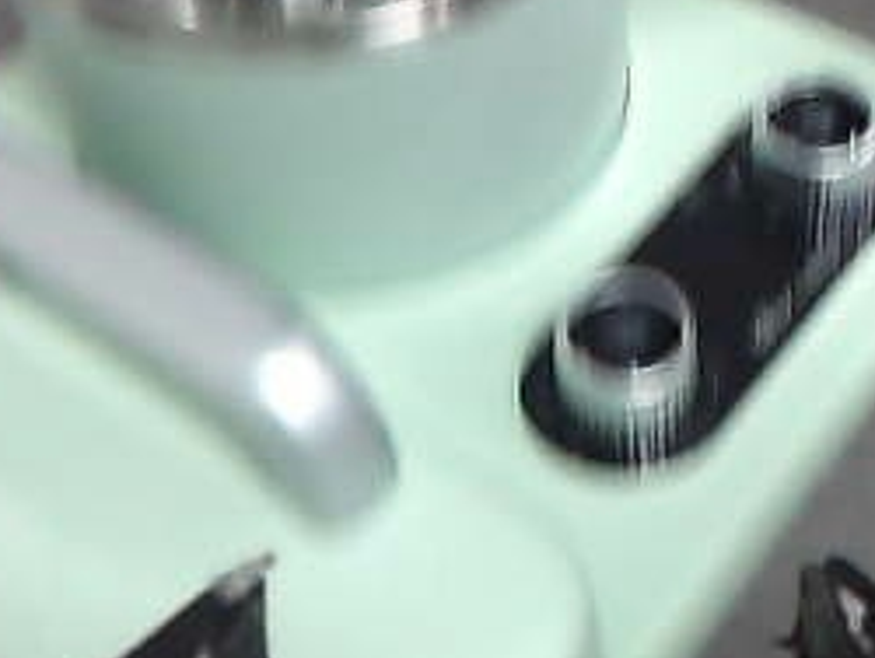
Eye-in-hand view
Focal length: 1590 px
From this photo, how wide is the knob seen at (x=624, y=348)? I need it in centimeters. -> 3.2
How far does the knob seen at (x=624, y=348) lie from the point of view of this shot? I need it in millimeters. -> 365
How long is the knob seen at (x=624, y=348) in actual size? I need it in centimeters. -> 4.5
